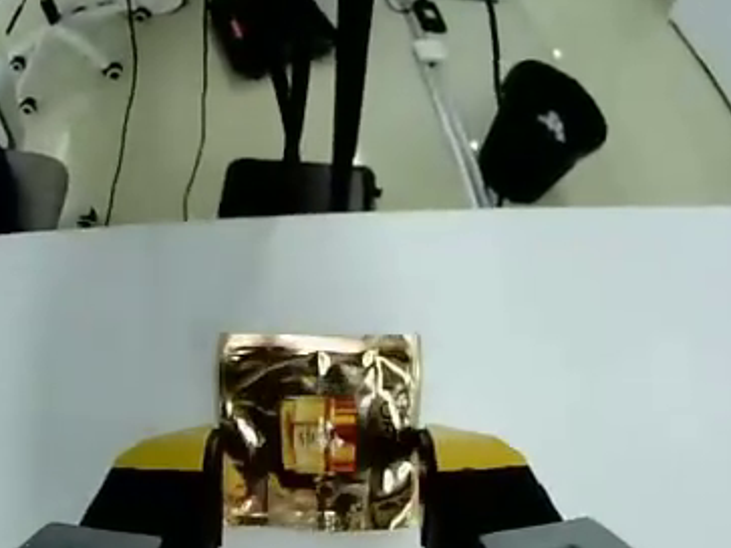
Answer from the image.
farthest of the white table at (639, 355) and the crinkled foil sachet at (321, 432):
white table
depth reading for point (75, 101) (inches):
43
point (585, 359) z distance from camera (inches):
6
